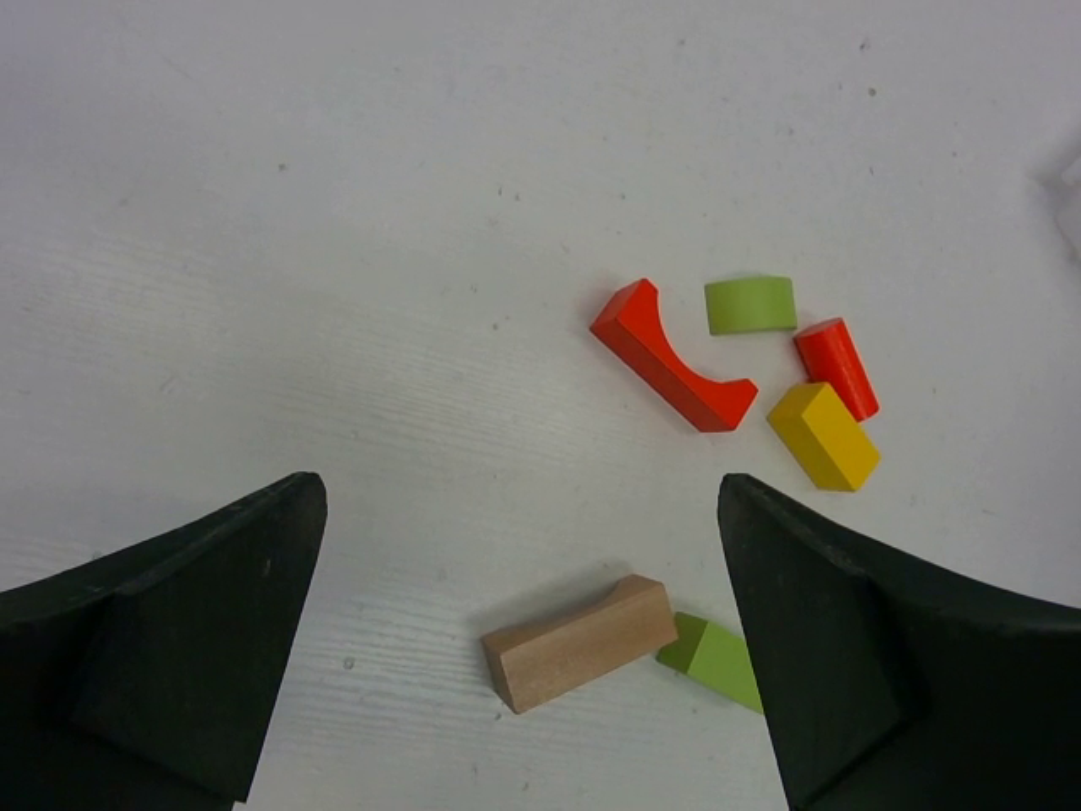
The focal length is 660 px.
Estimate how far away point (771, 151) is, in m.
0.34
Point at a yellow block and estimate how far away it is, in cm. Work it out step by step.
Position in the image: (813, 421)
Opposite edges: (790, 391), (859, 485)
Apparent size = sqrt((859 - 790)^2 + (485 - 391)^2) = 117 px
Real size: about 5.6 cm
Distance = focal length * real size / apparent size = 660 * 5.6 / 117 = 31.6 cm
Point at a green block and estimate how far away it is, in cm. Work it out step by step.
Position in the image: (755, 303)
Opposite edges: (748, 278), (752, 330)
Apparent size = sqrt((752 - 748)^2 + (330 - 278)^2) = 52 px
Real size: about 2.5 cm
Distance = focal length * real size / apparent size = 660 * 2.5 / 52 = 31.7 cm
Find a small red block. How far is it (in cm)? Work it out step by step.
Position in the image: (831, 362)
Opposite edges: (816, 324), (856, 419)
Apparent size = sqrt((856 - 816)^2 + (419 - 324)^2) = 103 px
Real size: about 5.2 cm
Distance = focal length * real size / apparent size = 660 * 5.2 / 103 = 33.3 cm
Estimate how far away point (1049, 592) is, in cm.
40.1
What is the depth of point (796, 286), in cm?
34.0
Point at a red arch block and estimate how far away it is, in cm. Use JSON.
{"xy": [629, 328], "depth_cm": 27.3}
